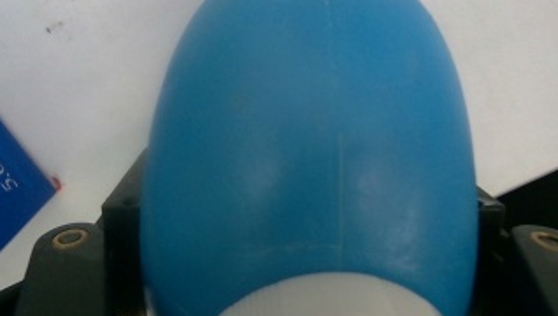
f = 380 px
farther from camera: point x=141, y=74 or point x=350, y=34? -> Point x=141, y=74
farther from camera: point x=372, y=76 or point x=83, y=208? -> Point x=83, y=208
farther from camera: point x=139, y=21 or point x=72, y=253? -> Point x=139, y=21
Give the depth of point x=537, y=28 relative to the camera. -> 219 mm
